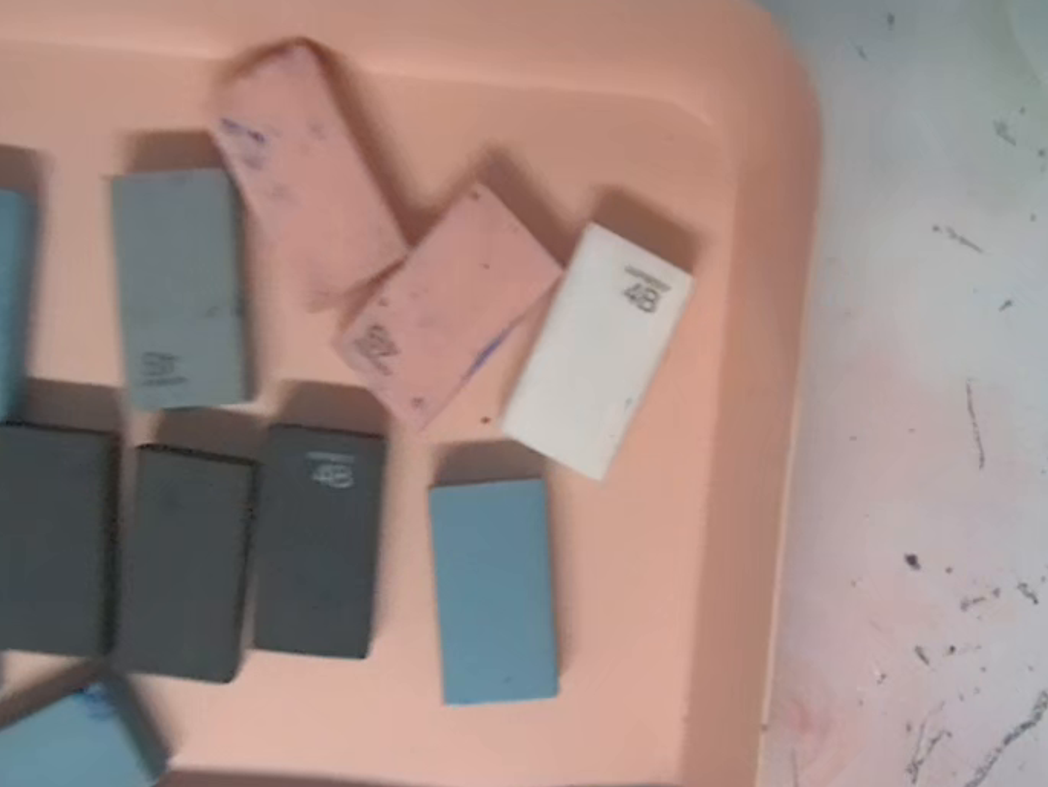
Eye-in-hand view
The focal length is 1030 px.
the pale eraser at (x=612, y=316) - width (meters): 0.025
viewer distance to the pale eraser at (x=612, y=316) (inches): 8.5
